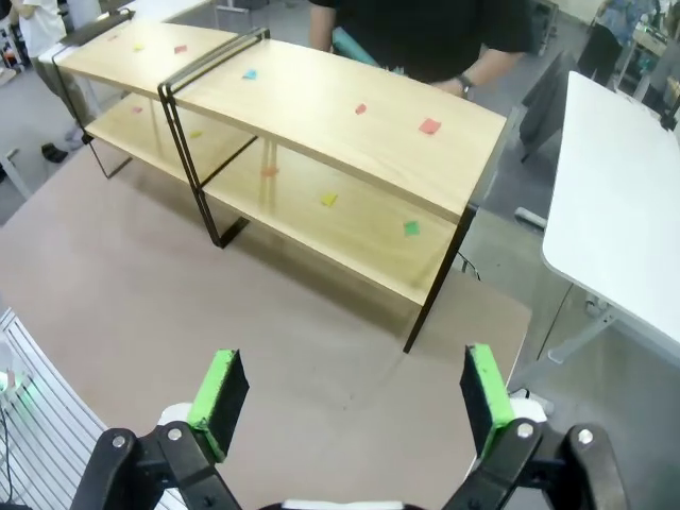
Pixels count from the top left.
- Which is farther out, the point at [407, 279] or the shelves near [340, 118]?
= point at [407, 279]
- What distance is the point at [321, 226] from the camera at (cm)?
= 56
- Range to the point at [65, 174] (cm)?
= 83
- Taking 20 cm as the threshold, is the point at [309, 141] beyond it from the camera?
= yes
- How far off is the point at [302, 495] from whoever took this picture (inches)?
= 19
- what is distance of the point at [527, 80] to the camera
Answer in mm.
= 2854
